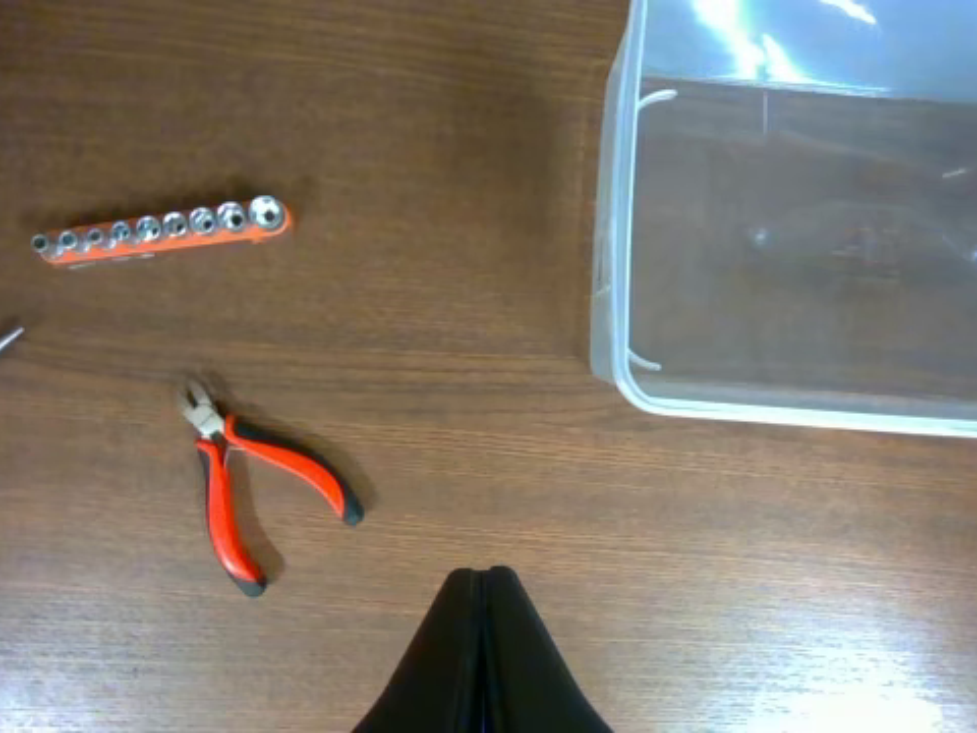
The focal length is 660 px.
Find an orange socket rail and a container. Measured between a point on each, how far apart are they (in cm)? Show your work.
Orange socket rail: at (245, 222), depth ≈ 32.2 cm
Container: at (868, 204), depth ≈ 35.2 cm
Offset in the image plane ≈ 32.3 cm
Depth offset = 35.2 - 32.2 = 3.0 cm
Straight-line distance = √(offset in the image plane² + depth offset²) = √(32.3² + 3.0²) = 32.4 cm
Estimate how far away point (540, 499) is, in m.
0.340
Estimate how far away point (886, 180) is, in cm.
35.3
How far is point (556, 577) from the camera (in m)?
0.340
